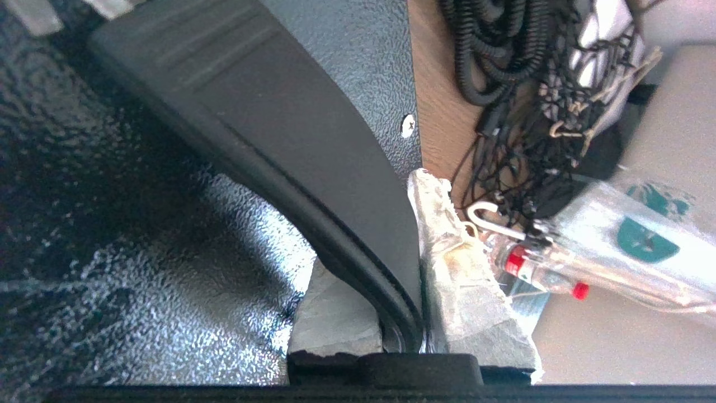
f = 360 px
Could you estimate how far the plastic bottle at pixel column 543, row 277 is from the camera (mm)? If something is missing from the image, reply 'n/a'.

By my estimate, the plastic bottle at pixel column 543, row 277 is 725 millimetres from the camera.

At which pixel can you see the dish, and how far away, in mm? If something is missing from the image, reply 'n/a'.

n/a

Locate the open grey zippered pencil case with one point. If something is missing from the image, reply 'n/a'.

n/a

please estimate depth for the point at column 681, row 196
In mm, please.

From where the picture was taken, the point at column 681, row 196 is about 664 millimetres away.

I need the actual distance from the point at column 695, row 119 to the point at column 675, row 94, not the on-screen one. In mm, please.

Between the point at column 695, row 119 and the point at column 675, row 94, the distance is 70 millimetres.

